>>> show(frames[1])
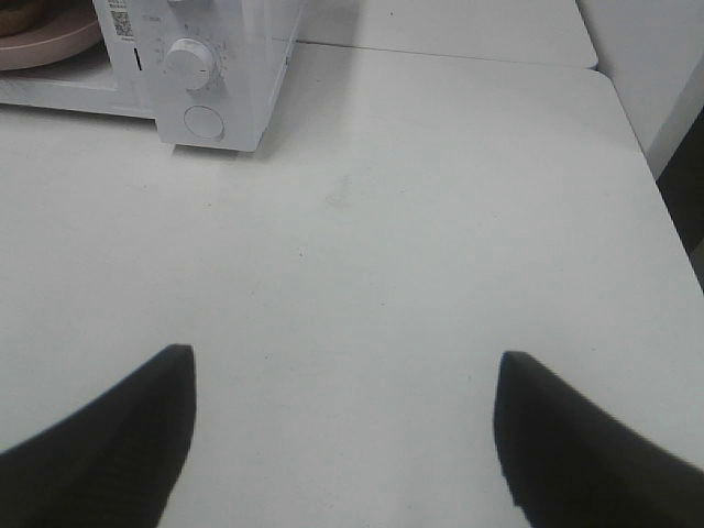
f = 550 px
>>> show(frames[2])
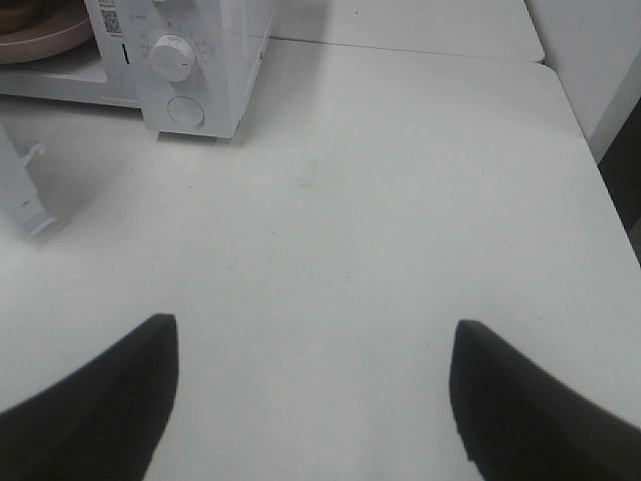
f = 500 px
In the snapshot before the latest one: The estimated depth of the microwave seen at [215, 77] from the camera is 469 millimetres.
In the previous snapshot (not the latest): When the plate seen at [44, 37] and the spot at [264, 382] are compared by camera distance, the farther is the plate seen at [44, 37].
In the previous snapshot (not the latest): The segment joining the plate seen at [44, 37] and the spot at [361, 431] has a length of 425 millimetres.
